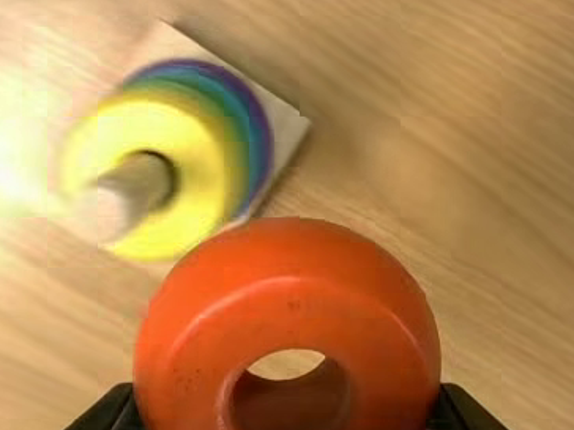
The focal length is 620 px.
Weighing the surface at (x=275, y=251) against the peg near (x=115, y=203) for camera distance, the nearer is the surface at (x=275, y=251).
Of the surface at (x=246, y=243) and the surface at (x=287, y=76), the camera is closer to the surface at (x=246, y=243).
Relative to the camera, the surface at (x=521, y=117) sits at a depth of 0.310 m.
Going straight from the peg near (x=115, y=203) to the surface at (x=521, y=117) covers 0.249 m.
The z-distance from the camera to the surface at (x=11, y=396) is 0.326 m.
